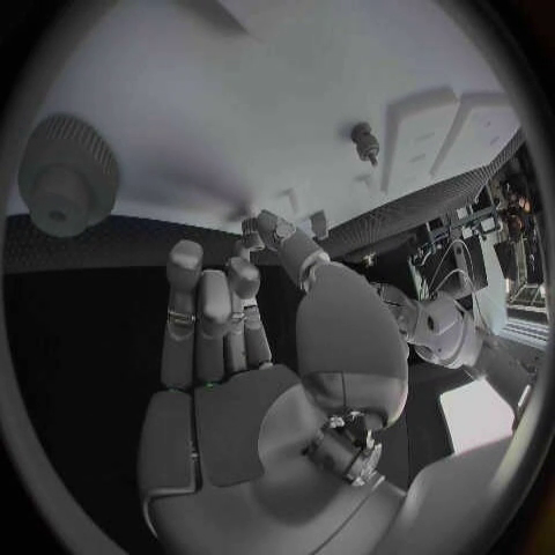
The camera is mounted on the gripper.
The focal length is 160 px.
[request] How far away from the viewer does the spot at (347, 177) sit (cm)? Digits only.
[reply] 12
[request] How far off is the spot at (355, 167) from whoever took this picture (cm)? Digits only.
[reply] 11
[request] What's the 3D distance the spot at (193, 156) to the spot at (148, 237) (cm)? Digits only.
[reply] 9
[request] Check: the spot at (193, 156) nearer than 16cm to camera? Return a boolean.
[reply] true
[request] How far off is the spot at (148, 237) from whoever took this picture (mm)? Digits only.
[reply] 119
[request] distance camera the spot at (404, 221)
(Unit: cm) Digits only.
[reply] 33
